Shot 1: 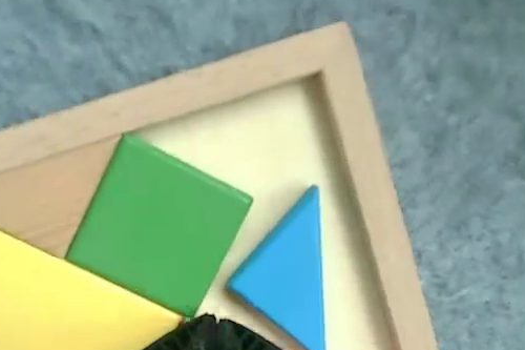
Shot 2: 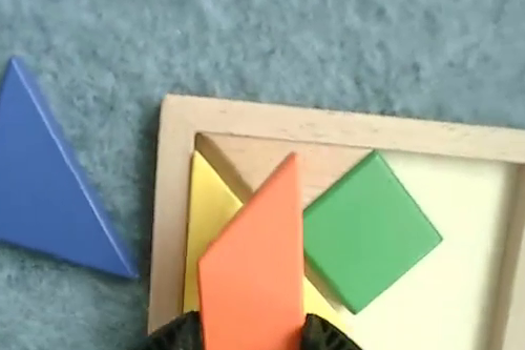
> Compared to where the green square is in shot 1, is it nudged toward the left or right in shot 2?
right
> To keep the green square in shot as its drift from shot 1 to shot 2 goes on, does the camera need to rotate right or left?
right
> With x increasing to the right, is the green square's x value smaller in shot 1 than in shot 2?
yes
